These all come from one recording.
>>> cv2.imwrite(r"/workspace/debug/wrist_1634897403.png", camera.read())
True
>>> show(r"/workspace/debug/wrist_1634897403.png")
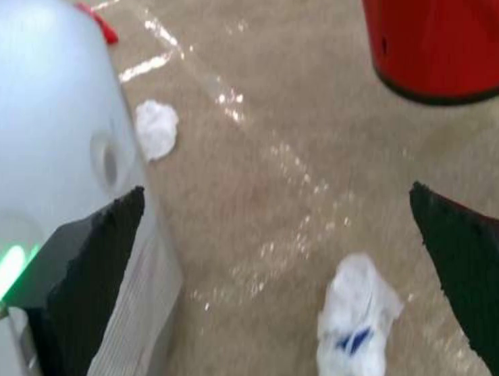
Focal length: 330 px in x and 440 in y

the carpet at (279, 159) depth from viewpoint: 20.3 inches.
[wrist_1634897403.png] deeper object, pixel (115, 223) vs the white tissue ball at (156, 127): The white tissue ball at (156, 127).
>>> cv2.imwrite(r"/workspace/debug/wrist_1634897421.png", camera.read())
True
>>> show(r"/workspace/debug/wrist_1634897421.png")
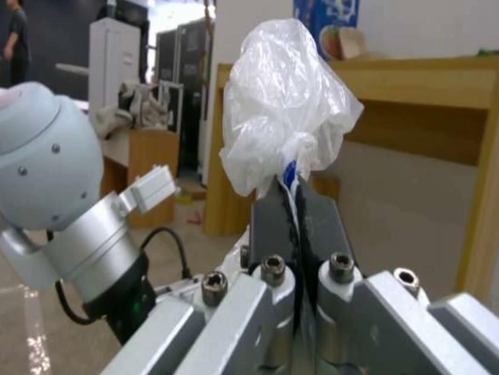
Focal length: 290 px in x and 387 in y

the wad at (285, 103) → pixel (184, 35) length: 151.9 inches.
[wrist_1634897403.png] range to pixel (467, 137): 19.2 inches.
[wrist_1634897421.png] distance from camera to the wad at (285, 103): 5.9 inches.
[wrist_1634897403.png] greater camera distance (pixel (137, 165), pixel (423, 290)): Pixel (423, 290).
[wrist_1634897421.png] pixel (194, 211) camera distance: 88.0 inches.
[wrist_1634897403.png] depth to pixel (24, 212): 6.5 inches.
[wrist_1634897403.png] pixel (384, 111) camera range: 21.7 inches.
